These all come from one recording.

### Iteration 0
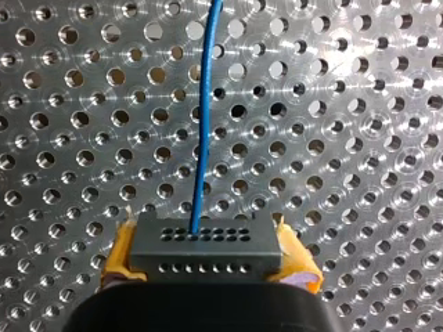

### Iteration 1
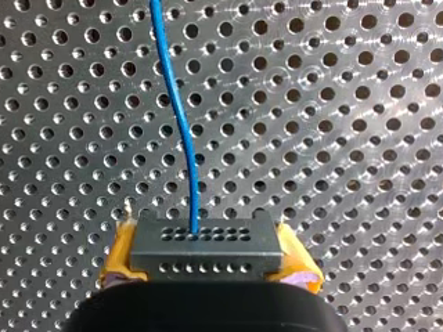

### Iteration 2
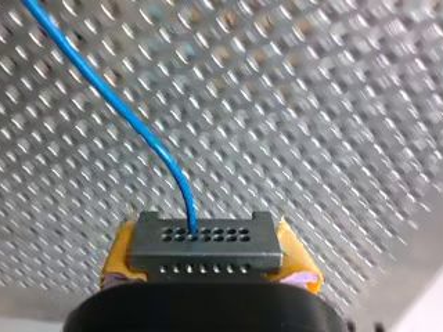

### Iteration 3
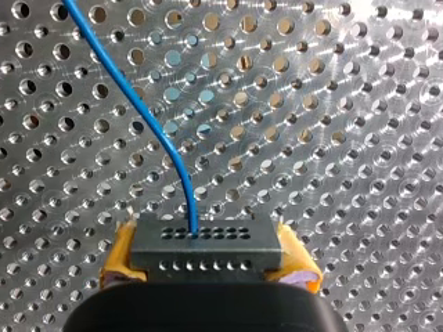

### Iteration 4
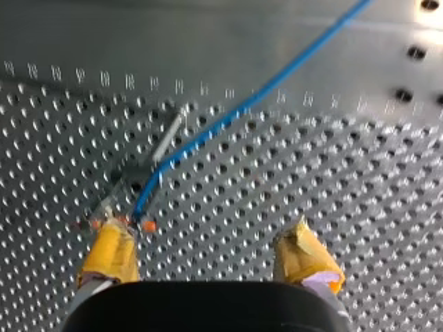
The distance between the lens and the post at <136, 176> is 8.9 in.
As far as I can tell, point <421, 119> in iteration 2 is 10.3 in from the camera.
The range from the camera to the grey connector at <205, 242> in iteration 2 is 4.9 in.
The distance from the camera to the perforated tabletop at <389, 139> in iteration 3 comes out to 10.1 in.
